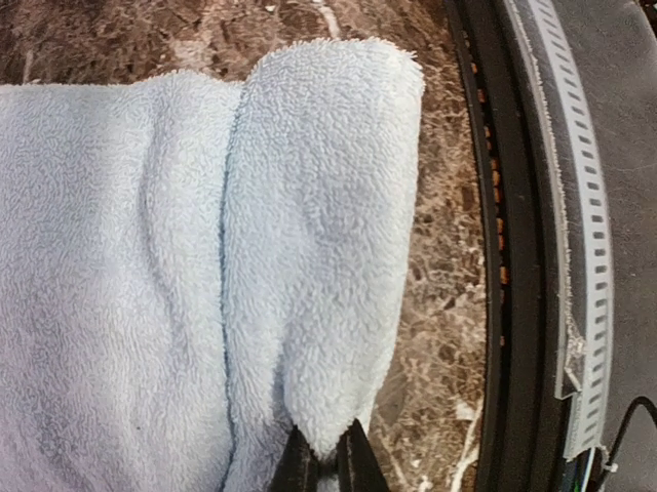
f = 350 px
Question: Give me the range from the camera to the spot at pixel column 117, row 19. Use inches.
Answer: In this image, the depth of the spot at pixel column 117, row 19 is roughly 4.4 inches.

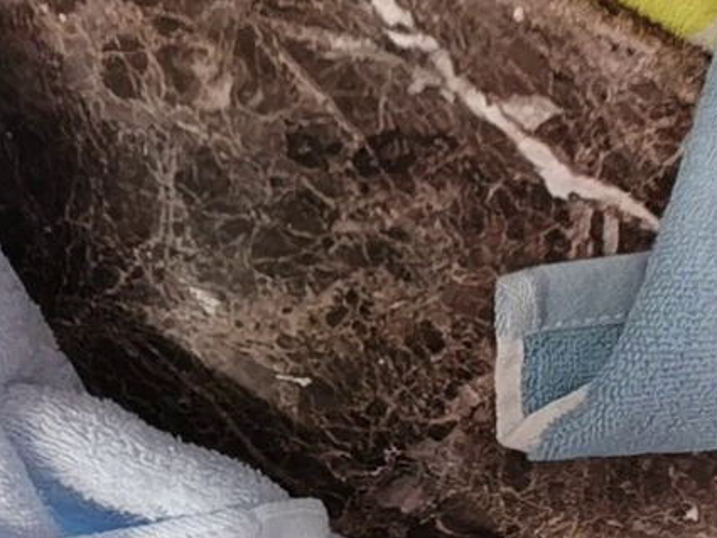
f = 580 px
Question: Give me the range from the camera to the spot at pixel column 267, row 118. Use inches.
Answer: In this image, the depth of the spot at pixel column 267, row 118 is roughly 5.3 inches.

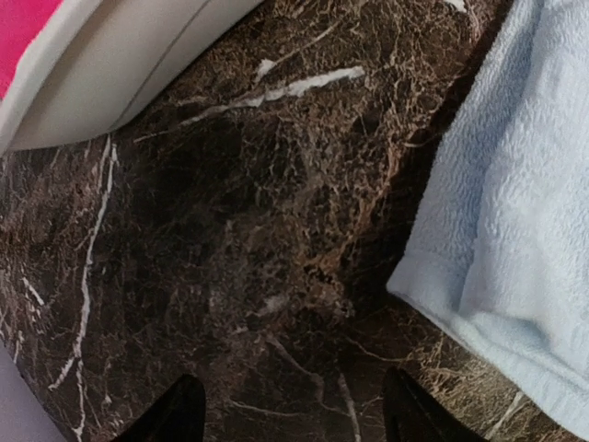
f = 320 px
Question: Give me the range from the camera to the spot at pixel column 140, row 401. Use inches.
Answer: In this image, the depth of the spot at pixel column 140, row 401 is roughly 6.1 inches.

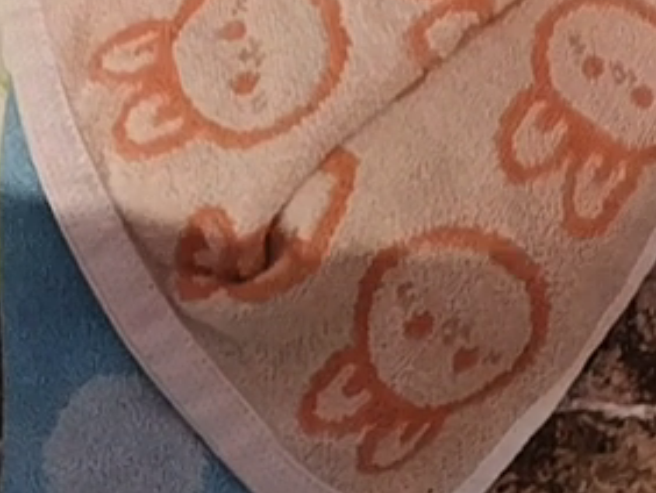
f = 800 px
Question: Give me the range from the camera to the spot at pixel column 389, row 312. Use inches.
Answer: In this image, the depth of the spot at pixel column 389, row 312 is roughly 7.2 inches.

